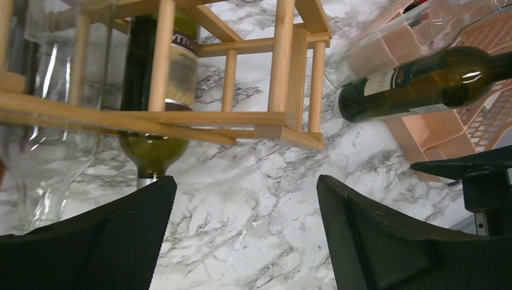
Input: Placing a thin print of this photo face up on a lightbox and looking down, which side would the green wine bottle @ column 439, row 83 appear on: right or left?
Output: right
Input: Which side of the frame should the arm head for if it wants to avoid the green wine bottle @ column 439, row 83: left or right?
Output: left
